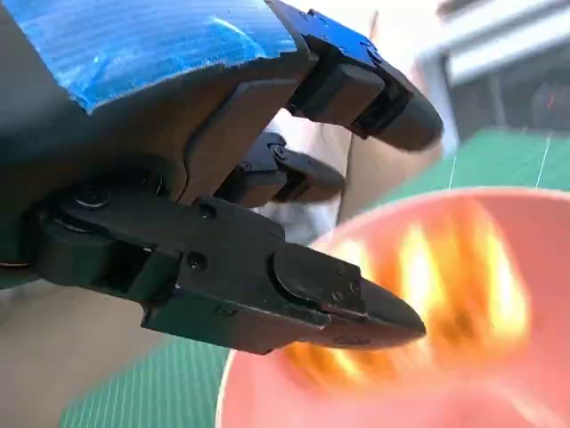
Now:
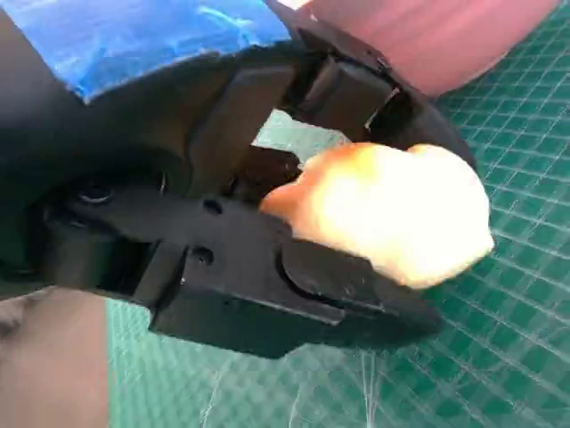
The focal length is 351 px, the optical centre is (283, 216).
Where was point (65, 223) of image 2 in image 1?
on the gripper
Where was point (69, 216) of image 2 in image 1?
on the gripper
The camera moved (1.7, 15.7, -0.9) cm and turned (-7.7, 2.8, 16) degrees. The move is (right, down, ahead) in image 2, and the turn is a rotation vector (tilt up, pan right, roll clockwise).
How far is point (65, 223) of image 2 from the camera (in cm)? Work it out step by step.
Same point in image 1: it moves with the camera, so can't triangulate
Depth ≈ 5.6 cm
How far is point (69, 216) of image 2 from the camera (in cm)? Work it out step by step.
Same point in image 1: it moves with the camera, so can't triangulate
Depth ≈ 5.6 cm
